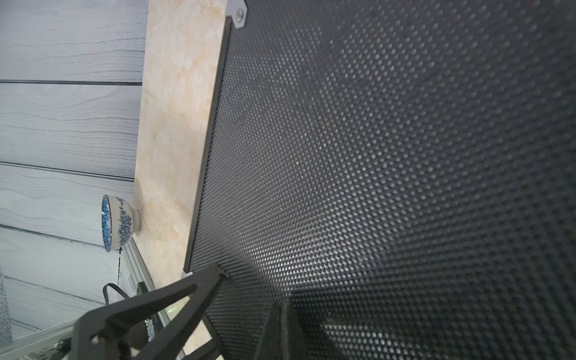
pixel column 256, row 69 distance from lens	11.1 cm
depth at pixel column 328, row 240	8.7 cm
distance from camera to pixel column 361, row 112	7.5 cm
